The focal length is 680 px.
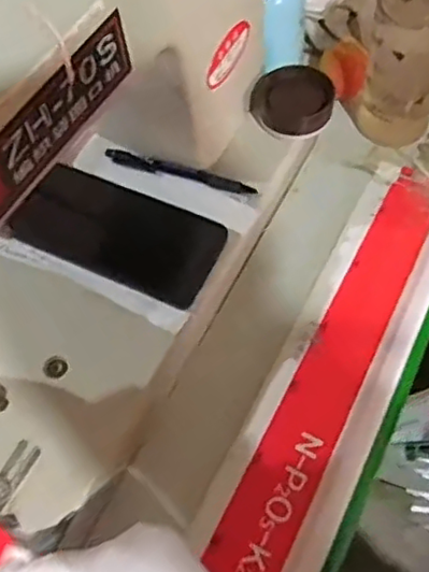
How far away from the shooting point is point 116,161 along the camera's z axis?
571 mm

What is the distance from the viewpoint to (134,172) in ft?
1.851

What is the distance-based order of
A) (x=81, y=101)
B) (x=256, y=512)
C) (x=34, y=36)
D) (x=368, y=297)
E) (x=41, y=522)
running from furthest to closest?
(x=368, y=297)
(x=256, y=512)
(x=41, y=522)
(x=81, y=101)
(x=34, y=36)

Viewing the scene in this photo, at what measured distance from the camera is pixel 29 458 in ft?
1.508

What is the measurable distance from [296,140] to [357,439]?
250mm

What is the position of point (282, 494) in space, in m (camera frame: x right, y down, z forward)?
(0.048, 0.146, 0.486)

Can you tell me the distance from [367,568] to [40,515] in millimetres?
783

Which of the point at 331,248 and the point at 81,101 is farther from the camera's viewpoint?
the point at 331,248

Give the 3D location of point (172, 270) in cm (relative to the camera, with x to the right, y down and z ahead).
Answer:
(-3.8, -1.4, 60.4)

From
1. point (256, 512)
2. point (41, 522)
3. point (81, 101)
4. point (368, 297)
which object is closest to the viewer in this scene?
point (81, 101)

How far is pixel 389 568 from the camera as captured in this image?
1.067 metres

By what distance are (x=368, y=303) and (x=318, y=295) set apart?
4.1cm

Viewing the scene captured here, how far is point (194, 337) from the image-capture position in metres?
0.510

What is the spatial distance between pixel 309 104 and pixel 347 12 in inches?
7.78

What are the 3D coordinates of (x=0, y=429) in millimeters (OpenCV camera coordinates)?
(-149, 99, 470)

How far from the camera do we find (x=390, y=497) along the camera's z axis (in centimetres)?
113.2

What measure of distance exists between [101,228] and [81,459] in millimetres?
217

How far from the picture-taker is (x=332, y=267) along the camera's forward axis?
1.907ft

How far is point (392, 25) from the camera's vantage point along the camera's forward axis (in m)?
0.540

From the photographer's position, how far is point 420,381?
116.1 cm

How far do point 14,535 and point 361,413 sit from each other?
0.837 feet

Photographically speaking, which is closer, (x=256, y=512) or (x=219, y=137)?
(x=256, y=512)
